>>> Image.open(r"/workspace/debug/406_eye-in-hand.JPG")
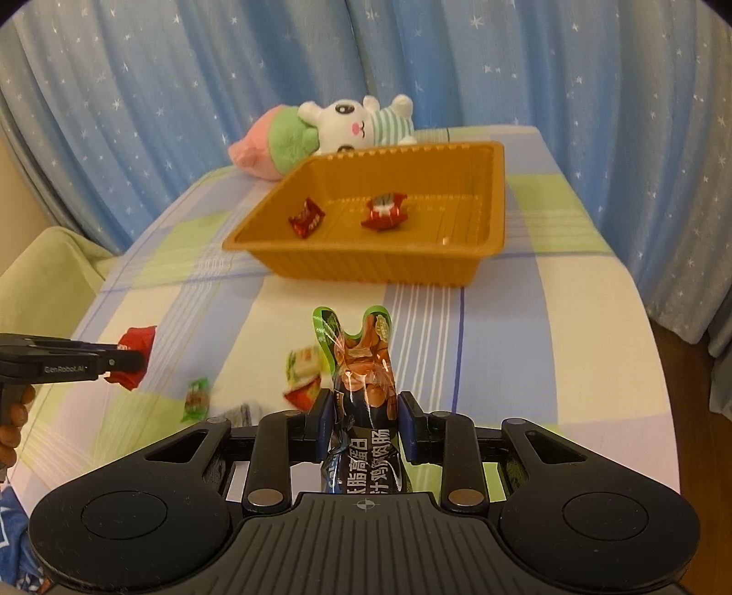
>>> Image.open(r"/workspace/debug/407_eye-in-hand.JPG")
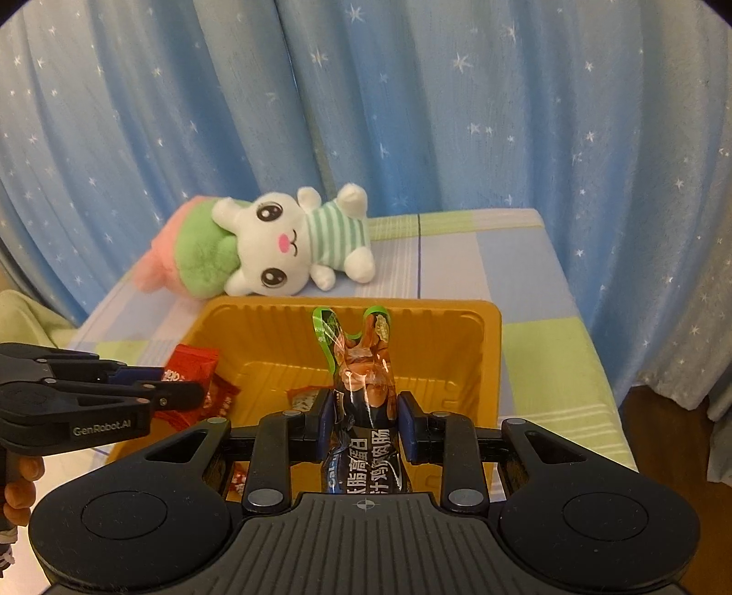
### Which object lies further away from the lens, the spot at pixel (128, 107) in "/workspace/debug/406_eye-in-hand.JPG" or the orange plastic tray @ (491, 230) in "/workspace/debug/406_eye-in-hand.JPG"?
spot at pixel (128, 107) in "/workspace/debug/406_eye-in-hand.JPG"

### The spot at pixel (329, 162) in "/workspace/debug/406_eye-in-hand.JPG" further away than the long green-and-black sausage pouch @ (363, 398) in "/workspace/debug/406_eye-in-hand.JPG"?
yes

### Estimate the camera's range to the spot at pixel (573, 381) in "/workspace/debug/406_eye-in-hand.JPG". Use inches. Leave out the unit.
8.6

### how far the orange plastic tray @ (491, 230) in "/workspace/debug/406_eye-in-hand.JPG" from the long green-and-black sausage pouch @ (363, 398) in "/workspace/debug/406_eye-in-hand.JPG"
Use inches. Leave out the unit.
7.1

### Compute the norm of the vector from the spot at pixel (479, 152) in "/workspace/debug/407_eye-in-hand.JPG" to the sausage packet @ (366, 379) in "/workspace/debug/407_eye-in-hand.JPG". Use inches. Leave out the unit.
17.6

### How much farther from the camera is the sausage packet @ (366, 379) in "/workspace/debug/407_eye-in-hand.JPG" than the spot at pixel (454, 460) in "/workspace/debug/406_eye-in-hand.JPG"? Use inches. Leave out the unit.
2.6

